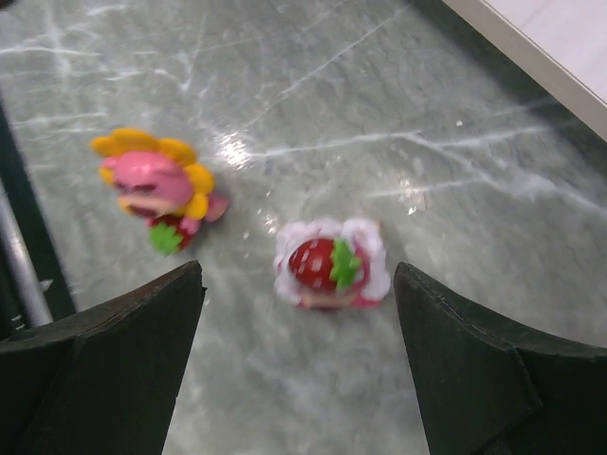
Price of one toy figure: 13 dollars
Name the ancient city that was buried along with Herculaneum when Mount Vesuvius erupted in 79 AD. Pompeii was buried along with Herculaneum in that eruption.
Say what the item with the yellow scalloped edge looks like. It looks like a small pink toy figure with yellow petals around it and a red and green piece at one end.
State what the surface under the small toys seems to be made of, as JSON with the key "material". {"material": "polished stone or a marble-look material"}
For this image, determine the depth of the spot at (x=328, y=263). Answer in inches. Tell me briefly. Around 5 in.
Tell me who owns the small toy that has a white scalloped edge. I can't tell who owns it from the photo.
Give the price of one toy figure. One toy figure costs 13 dollars.
